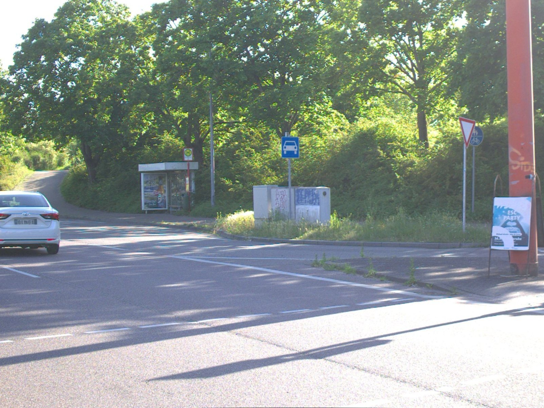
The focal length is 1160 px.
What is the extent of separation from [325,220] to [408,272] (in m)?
13.1

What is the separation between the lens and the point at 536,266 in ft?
60.4

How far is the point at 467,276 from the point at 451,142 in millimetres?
21931

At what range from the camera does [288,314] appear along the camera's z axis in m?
13.6

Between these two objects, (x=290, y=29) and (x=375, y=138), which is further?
(x=290, y=29)

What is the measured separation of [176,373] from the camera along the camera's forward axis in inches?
368

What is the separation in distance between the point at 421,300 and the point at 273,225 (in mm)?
17835

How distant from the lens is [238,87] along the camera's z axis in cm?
5164

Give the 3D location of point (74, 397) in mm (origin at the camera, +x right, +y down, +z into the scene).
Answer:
(-1429, 1393, 8475)

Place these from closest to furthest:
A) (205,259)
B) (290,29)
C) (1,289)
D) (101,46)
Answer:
(1,289), (205,259), (290,29), (101,46)

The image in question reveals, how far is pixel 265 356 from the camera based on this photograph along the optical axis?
10135 mm

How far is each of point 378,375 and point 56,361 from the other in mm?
2814

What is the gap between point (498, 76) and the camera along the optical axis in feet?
110

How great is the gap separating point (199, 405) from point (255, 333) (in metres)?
3.80

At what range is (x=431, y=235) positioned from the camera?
28.7 metres

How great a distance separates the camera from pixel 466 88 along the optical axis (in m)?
36.0

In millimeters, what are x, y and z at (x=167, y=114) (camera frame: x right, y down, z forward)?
(-5954, -5100, 66490)

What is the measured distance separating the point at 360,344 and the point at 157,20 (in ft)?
155

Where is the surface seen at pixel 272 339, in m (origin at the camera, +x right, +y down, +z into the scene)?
(0.00, 1.33, 11.54)

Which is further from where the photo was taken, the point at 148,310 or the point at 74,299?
the point at 74,299

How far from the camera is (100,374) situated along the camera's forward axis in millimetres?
9315

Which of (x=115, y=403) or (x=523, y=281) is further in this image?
(x=523, y=281)

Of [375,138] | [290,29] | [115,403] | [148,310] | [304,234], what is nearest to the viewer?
[115,403]
